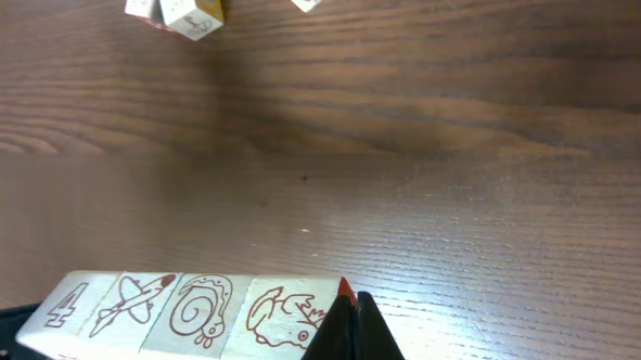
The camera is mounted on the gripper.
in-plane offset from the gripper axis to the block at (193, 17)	Left 10.8 centimetres, up 8.2 centimetres.
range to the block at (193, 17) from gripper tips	24.5 centimetres.
